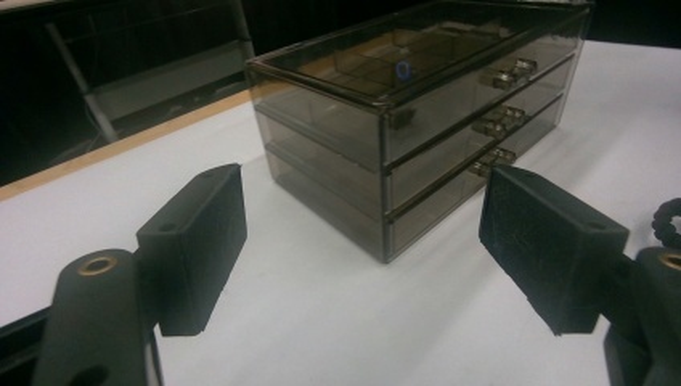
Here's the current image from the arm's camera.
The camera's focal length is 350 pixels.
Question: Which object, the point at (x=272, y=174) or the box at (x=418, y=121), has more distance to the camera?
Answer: the point at (x=272, y=174)

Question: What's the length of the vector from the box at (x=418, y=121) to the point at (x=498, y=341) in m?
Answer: 0.119m

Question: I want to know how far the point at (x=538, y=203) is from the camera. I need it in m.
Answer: 0.081m

